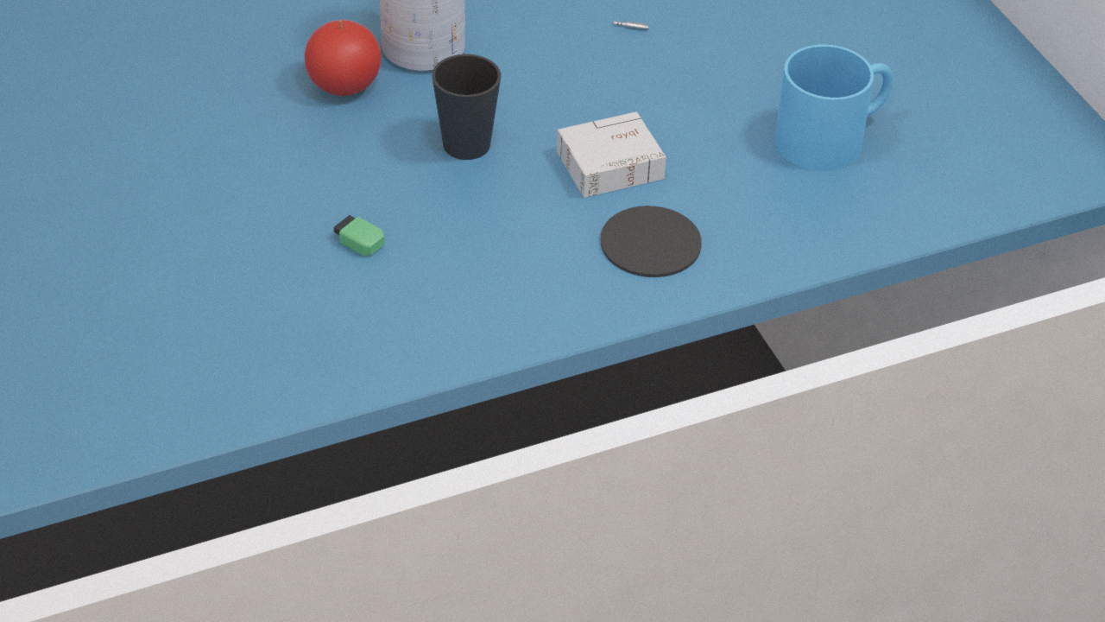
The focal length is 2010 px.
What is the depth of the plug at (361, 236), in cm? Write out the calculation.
Real size ≈ 4.6 cm
Opposite edges: (338, 223), (380, 247)
Size in pixels = √((380 - 338)² + (247 - 223)²) = 48 px
Distance from the camera = focal length · real size / size in pixels = 2010 · 4.6 / 48 = 192.6 cm
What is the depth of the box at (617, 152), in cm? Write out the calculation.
Real size ≈ 9.0 cm
Opposite edges: (564, 165), (657, 143)
Size in pixels = √((657 - 564)² + (165 - 143)²) = 96 px
Distance from the camera = focal length · real size / size in pixels = 2010 · 9.0 / 96 = 188.4 cm
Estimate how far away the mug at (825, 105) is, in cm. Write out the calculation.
Real size ≈ 12.2 cm
Opposite edges: (800, 165), (849, 49)
Size in pixels = √((849 - 800)² + (165 - 49)²) = 126 px
Distance from the camera = focal length · real size / size in pixels = 2010 · 12.2 / 126 = 194.6 cm
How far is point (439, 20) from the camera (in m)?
1.99
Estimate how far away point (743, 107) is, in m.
2.01
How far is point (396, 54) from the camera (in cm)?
202.5
